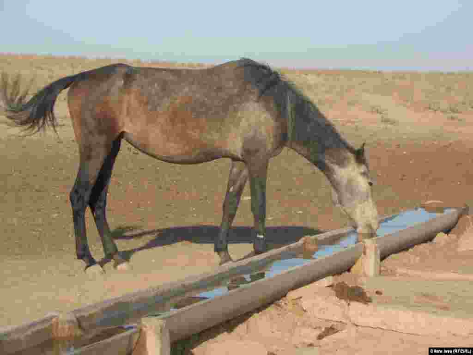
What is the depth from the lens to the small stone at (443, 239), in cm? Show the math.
Opposite edges: (433, 238), (454, 239)
Actual span across the line of sight: about 25.6 cm
Span in pixels = sqrt((454 - 433)^2 + (239 - 238)^2) = 21 px
Focal length: about 730 px
Depth = focal length * actual span / span in pixels = 730 * 25.6 / 21 = 889.9 cm
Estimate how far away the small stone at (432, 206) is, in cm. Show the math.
Opposite edges: (421, 207), (444, 207)
Actual span across the line of sight: about 34.1 cm
Span in pixels = 444 - 421 = 23 px
Depth = focal length * actual span / span in pixels = 730 * 34.1 / 23 = 1082.3 cm
